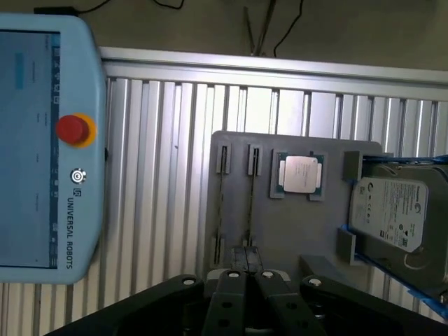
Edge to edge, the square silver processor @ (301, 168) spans 0.039 m.
